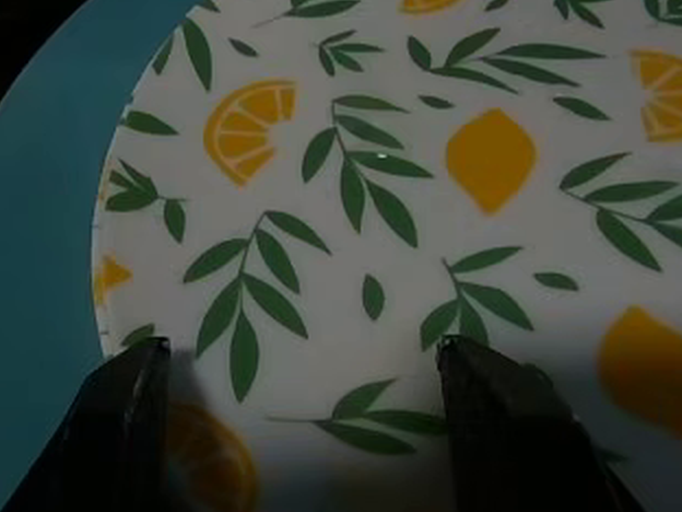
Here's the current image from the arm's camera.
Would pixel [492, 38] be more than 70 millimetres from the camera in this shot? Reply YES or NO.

YES

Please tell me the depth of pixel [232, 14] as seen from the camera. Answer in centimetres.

The range from the camera to pixel [232, 14] is 16 centimetres.

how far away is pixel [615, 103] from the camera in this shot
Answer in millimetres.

Pixel [615, 103] sits 150 millimetres from the camera.

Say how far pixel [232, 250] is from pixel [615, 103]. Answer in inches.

The Euclidean distance from pixel [232, 250] to pixel [615, 103] measures 3 inches.

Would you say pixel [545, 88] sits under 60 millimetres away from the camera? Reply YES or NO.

NO

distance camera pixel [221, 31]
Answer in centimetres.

Measured from the camera, pixel [221, 31] is 16 centimetres away.

